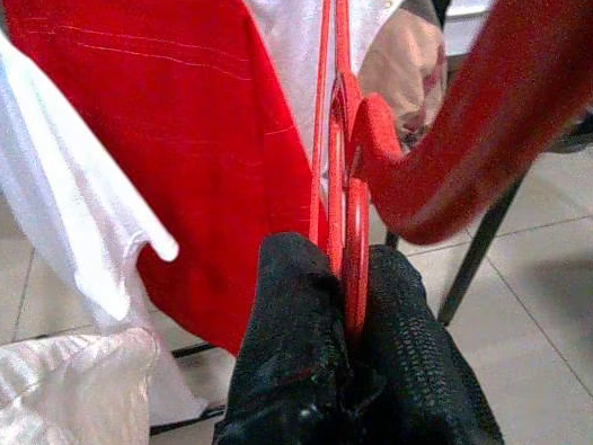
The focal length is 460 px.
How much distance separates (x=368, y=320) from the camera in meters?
0.067

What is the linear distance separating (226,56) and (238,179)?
121 millimetres

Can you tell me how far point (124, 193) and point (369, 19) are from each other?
0.253m

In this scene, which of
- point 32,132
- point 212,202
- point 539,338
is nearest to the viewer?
point 32,132

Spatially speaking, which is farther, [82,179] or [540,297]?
[540,297]

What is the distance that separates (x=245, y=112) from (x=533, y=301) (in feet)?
2.963

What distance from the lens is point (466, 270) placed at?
87.3cm

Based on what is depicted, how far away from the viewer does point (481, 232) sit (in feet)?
2.621

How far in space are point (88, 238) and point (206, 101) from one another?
15.6cm

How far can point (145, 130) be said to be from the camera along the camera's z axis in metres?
0.460

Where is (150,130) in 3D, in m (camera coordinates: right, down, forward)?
(-0.146, -0.093, 0.456)

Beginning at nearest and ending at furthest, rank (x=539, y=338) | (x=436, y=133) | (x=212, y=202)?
(x=436, y=133) < (x=212, y=202) < (x=539, y=338)

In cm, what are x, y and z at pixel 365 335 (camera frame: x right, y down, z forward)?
(1.0, 1.6, 6.6)

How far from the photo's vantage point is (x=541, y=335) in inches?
37.94

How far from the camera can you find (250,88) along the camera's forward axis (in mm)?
367

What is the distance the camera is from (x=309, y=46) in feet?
1.414

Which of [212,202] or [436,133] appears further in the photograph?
[212,202]

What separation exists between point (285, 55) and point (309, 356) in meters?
0.436

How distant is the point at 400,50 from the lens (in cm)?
38.5

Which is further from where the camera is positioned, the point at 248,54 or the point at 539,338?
the point at 539,338

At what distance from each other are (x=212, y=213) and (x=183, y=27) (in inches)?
7.80

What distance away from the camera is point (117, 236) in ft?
1.337

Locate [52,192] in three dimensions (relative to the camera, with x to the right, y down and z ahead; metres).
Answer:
(-0.193, -0.024, 0.359)
